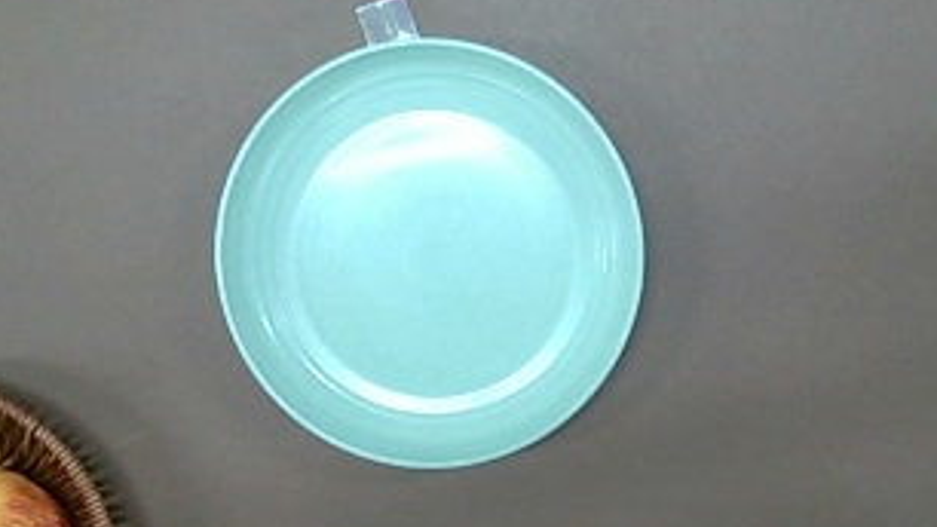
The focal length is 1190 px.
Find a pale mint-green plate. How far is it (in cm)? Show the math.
Pixel: (427, 246)
Opposite edges: (277, 102), (580, 405)
Apparent size = √((580 − 277)² + (405 − 102)²) = 429 px
Actual size ≈ 19.9 cm
Distance from the camera = focal length × actual size / apparent size = 1190 × 19.9 / 429 = 55.2 cm
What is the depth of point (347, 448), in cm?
56.0
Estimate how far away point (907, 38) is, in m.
0.547
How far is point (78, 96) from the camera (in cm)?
57.2
